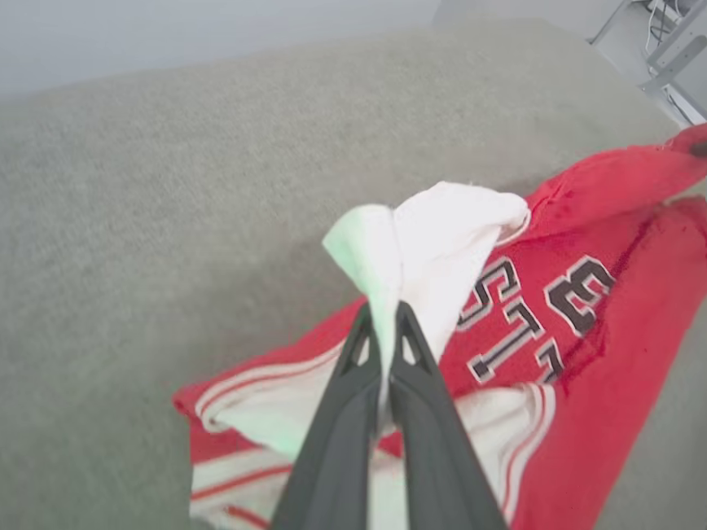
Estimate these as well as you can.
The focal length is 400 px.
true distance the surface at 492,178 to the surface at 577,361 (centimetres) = 16.7
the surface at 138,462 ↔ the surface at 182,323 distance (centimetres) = 6.7
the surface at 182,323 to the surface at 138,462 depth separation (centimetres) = 3.4
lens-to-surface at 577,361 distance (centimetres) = 25.8
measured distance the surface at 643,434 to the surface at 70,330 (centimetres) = 35.2
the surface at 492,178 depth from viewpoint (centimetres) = 34.0
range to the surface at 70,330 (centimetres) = 21.2
